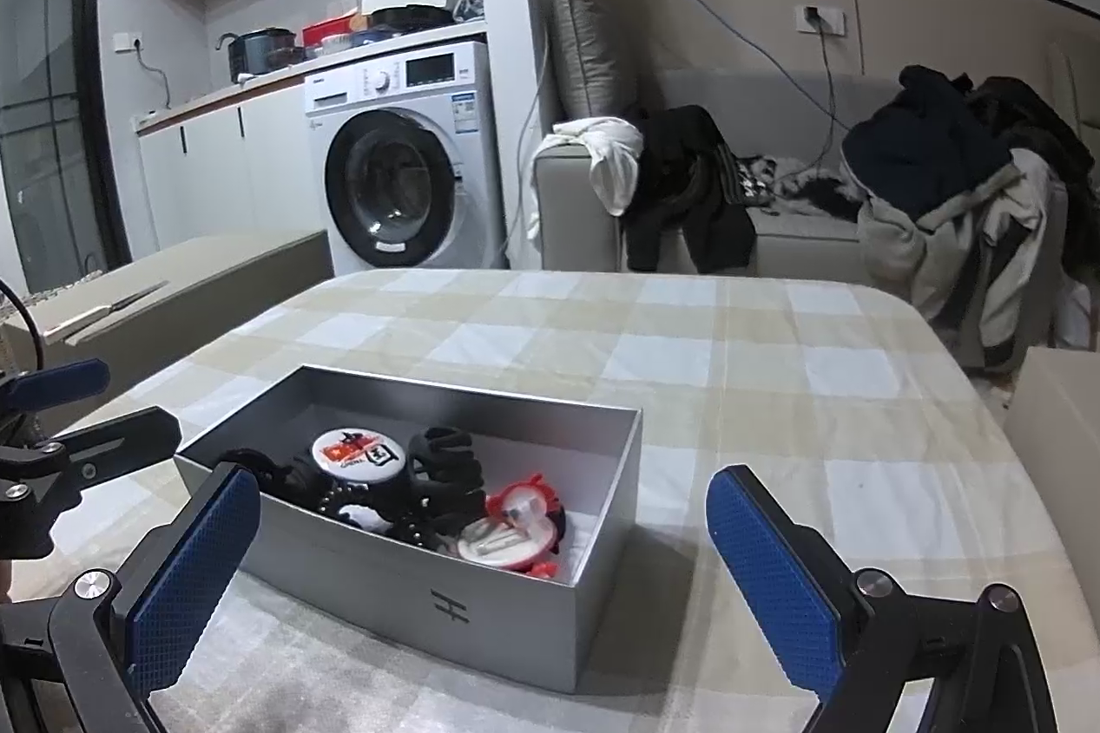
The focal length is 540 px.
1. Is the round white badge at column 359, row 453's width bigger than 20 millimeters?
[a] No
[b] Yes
b
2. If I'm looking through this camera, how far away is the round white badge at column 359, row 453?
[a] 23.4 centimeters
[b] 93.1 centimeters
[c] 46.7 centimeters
a
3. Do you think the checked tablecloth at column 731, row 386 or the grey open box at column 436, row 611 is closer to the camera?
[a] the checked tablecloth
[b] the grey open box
b
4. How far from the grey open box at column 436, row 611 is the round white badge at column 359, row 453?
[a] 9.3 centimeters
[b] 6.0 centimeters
a
